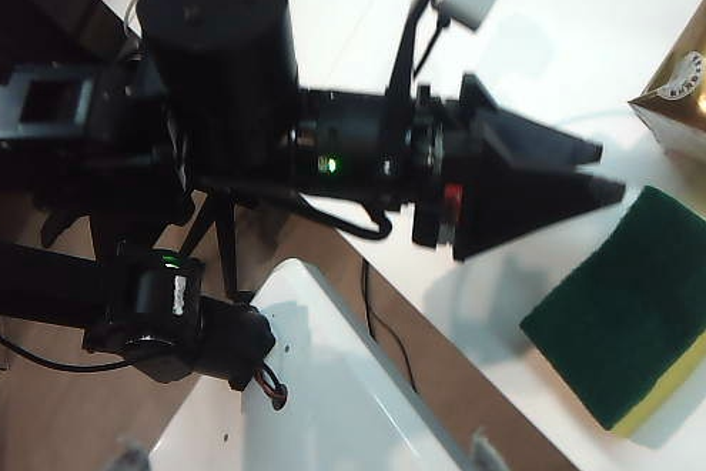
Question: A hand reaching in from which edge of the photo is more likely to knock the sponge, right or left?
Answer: right

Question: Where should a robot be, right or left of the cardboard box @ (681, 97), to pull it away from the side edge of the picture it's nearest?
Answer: left

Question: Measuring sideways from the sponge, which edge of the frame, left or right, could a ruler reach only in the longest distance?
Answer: left

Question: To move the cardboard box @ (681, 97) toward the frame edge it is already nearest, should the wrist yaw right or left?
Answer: left

